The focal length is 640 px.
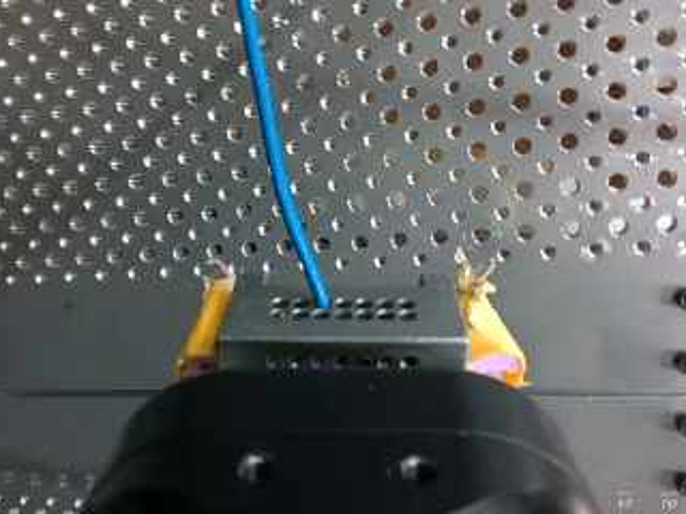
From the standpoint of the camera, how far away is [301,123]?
13.52 inches

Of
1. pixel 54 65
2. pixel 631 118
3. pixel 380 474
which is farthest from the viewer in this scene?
pixel 54 65

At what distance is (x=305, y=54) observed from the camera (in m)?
0.335

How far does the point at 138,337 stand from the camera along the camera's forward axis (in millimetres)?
391

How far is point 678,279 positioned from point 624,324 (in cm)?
3.2

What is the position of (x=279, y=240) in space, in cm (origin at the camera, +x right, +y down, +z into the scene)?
(-3.5, -0.9, 35.7)

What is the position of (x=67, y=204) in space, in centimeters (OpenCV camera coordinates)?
(-16.3, -3.1, 38.5)

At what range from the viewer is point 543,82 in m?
0.310

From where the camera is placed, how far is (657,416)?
1.047ft

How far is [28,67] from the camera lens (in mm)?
375

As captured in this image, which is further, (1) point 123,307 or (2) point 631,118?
(1) point 123,307

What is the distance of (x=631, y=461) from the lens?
327mm

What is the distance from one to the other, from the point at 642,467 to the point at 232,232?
25.0cm

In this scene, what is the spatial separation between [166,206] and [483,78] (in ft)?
0.614

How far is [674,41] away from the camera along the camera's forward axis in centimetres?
29.0

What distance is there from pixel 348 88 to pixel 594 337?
17.6 cm

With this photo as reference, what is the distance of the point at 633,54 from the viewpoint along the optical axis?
295mm

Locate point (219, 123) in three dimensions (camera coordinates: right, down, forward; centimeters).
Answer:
(-6.7, -7.3, 35.3)

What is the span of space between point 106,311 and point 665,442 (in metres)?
0.319

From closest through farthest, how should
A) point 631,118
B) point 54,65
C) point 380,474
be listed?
1. point 380,474
2. point 631,118
3. point 54,65

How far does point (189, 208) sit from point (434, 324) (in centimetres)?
27.9

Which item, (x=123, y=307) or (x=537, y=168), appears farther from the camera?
(x=123, y=307)

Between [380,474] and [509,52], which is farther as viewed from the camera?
[509,52]
